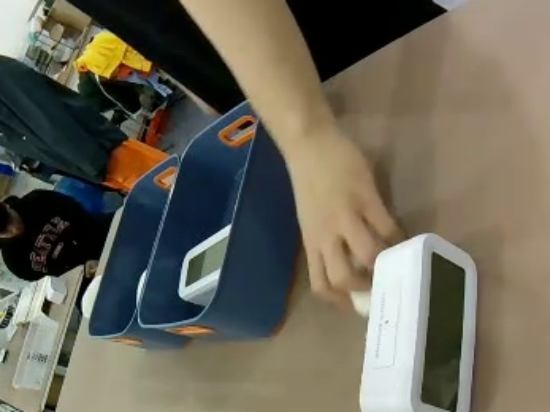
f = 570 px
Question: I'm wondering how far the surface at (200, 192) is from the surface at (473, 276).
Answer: 467 millimetres

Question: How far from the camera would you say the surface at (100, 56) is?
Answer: 3574 millimetres

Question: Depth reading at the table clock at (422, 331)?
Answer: 370 millimetres

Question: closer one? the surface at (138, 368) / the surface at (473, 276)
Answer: the surface at (473, 276)

